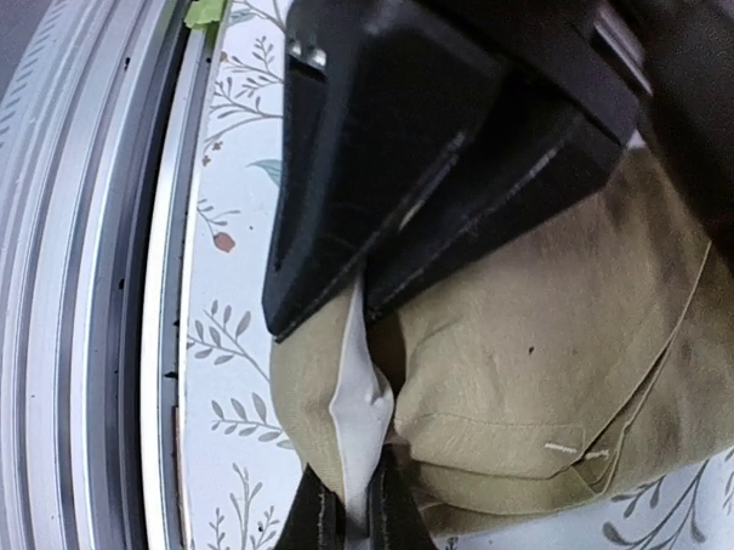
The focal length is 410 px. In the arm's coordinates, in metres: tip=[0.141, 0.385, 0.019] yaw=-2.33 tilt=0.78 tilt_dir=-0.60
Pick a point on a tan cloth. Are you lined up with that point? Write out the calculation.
Tan cloth: pixel (559, 374)
Where the gripper would land, going straight down: (353, 468)
Error right in the picture ≈ 0.053 m
Error up in the picture ≈ 0.020 m
Picture right, in the arm's axes = (cos(yaw), sin(yaw)) = (cos(-2.33), sin(-2.33)) = (-0.688, -0.725)
Picture up, in the arm's axes = (-sin(yaw), cos(yaw)) = (0.725, -0.688)
Move = error right × picture right + error up × picture up = 0.053 × (-0.688, -0.725) + 0.020 × (0.725, -0.688) = (-0.022, -0.052) m
New position = tip + move = (0.141, 0.385) + (-0.022, -0.052) = (0.119, 0.333) m
Length of the move = √((-0.022)² + (-0.052)²) = 0.056 m
Lined up (within 0.02 m)? 0.056 ≥ 0.02, so no
